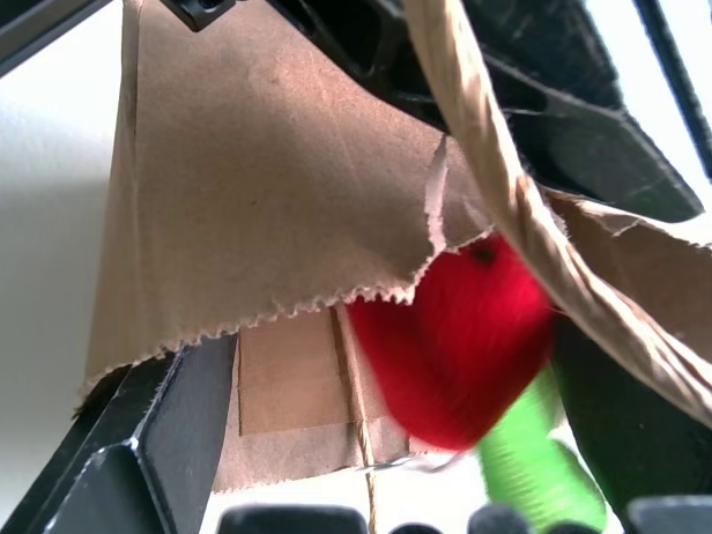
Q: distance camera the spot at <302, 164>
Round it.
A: 3 inches
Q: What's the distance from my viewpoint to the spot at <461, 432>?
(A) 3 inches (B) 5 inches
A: (A)
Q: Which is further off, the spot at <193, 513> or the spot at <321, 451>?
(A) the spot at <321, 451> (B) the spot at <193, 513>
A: (A)
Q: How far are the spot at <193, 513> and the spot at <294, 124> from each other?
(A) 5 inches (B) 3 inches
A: (B)
